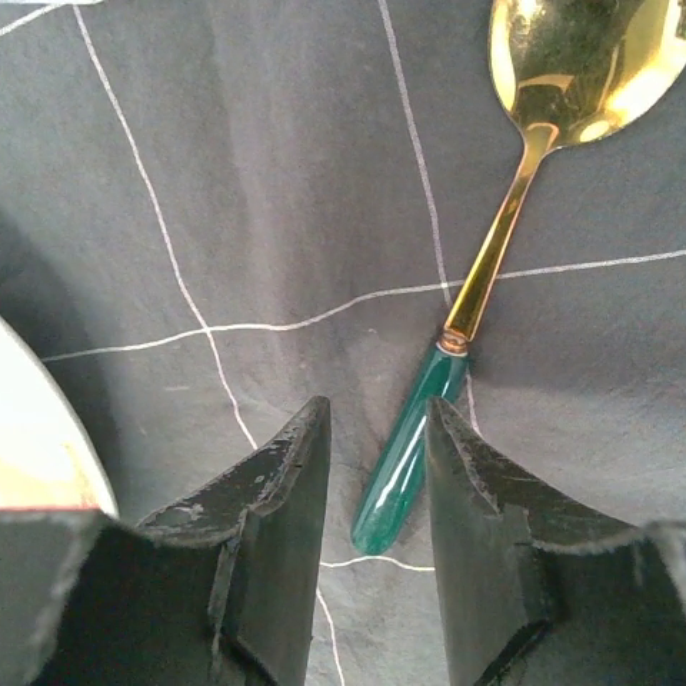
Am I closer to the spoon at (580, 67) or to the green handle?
The closer one is the green handle.
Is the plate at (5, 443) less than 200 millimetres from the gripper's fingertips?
yes
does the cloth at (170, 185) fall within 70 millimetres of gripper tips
no
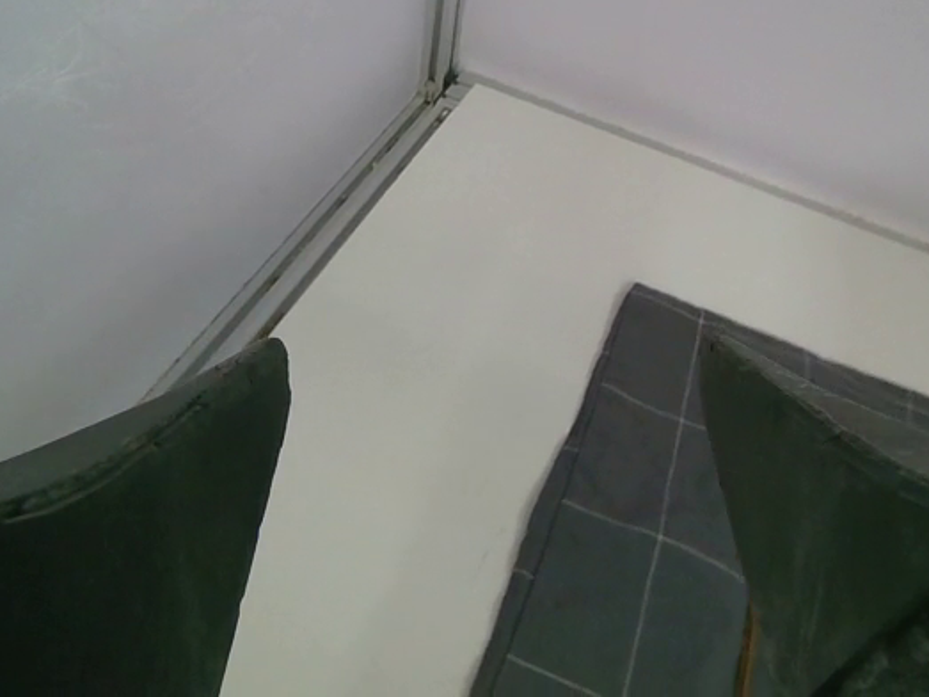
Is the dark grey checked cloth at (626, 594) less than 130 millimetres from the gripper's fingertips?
no
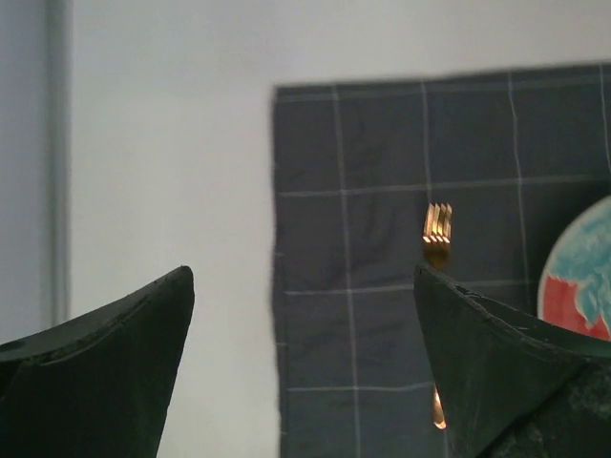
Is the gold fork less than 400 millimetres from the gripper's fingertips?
yes
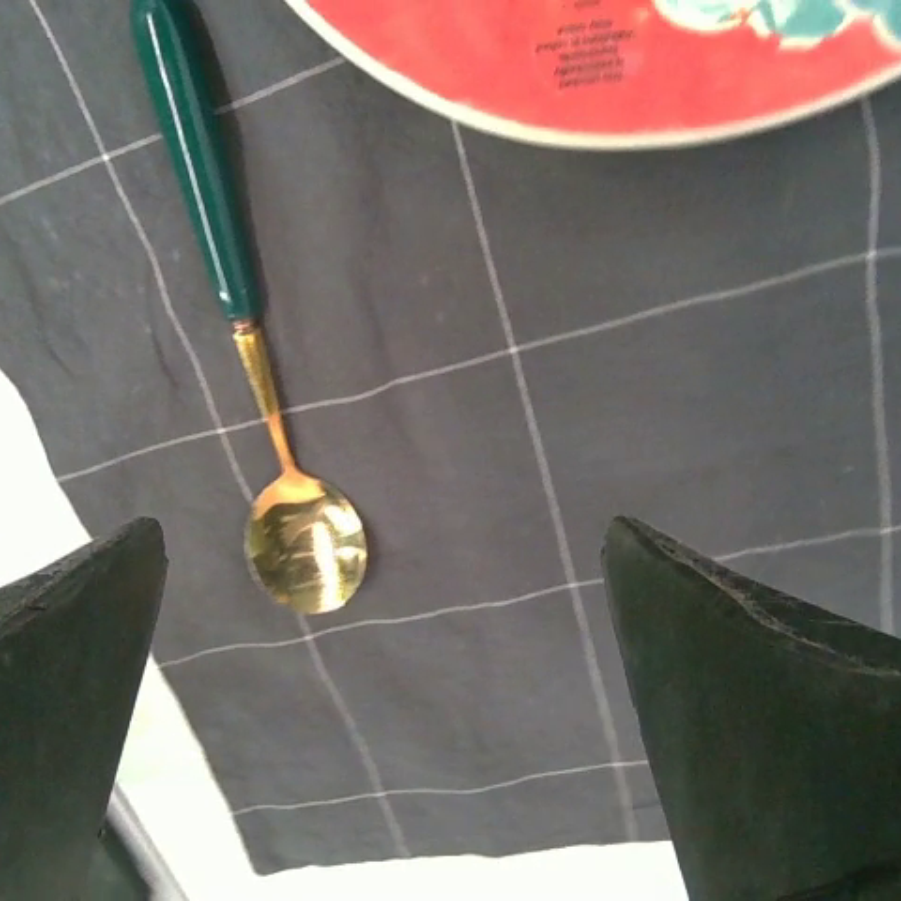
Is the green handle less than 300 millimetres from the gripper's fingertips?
yes
